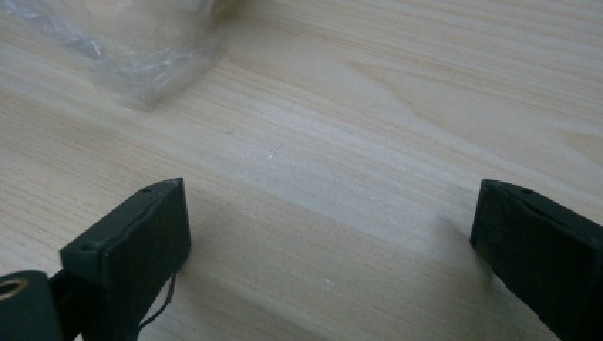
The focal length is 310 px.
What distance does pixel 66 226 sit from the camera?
0.331 ft

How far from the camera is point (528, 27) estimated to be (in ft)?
0.481

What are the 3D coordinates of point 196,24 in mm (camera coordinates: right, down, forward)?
(-48, -67, 141)

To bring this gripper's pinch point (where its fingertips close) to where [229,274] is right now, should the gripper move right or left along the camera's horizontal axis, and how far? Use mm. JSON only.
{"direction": "left", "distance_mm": 31}

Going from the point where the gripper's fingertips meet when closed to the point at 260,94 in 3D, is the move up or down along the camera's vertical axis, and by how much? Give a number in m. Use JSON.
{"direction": "up", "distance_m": 0.040}

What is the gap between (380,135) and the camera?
0.117 meters

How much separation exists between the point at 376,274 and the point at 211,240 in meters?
0.053

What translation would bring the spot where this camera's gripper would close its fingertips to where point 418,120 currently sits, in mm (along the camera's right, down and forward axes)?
(37, -28, 9)

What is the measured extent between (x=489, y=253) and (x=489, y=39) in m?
0.110

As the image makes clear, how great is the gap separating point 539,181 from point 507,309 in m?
0.048

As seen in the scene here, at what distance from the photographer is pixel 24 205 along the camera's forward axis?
104 millimetres

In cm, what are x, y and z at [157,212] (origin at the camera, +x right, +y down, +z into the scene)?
(-3.2, 0.9, 6.9)

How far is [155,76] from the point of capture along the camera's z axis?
0.130 metres

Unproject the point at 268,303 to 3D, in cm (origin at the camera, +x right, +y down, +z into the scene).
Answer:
(-1.0, 3.9, 9.0)

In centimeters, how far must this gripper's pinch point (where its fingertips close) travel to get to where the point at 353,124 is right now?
3.0

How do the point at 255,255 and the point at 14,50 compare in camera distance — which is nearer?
the point at 255,255

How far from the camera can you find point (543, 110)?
4.86 inches

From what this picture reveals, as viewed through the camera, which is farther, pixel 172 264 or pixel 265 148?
pixel 265 148

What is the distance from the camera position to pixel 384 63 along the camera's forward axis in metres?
0.135

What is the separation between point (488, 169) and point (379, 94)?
50 millimetres

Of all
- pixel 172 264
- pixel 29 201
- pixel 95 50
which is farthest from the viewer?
pixel 95 50

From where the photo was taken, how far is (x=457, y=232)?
0.100m

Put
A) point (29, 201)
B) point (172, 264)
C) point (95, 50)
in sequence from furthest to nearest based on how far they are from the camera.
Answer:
1. point (95, 50)
2. point (29, 201)
3. point (172, 264)

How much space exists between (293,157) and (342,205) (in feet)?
0.082

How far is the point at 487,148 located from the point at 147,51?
0.481 ft

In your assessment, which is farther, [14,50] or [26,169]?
[14,50]

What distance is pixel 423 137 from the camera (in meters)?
0.117
